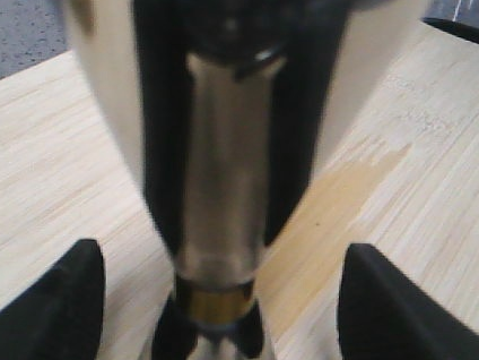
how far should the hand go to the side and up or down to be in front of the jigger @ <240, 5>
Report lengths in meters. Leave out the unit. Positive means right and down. [0.002, -0.061]
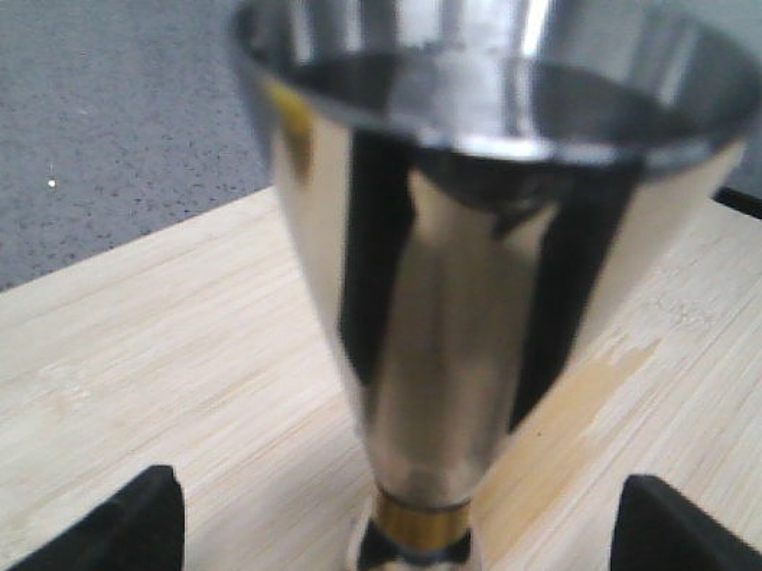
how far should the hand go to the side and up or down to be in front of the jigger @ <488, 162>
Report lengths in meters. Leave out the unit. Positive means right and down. [0.006, -0.064]
